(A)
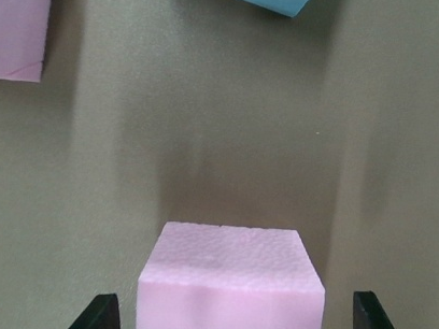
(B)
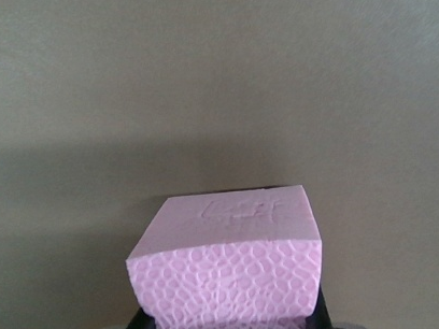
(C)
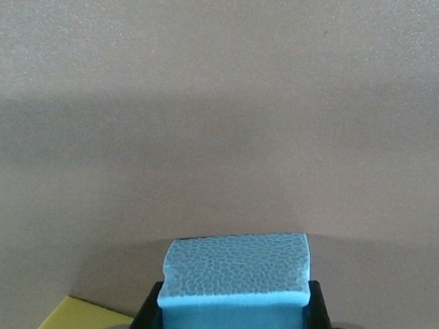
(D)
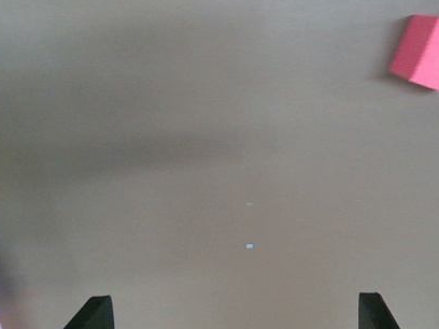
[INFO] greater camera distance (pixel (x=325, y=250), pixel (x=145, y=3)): Pixel (x=325, y=250)
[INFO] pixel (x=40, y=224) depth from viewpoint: 19.6 in
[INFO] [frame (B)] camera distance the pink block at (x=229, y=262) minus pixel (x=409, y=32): -2.2 in
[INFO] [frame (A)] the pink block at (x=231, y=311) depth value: 5.0 in
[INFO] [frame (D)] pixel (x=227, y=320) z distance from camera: 21.2 in
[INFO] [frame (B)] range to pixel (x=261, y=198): 6.6 in
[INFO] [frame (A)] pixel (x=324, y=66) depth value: 6.9 in
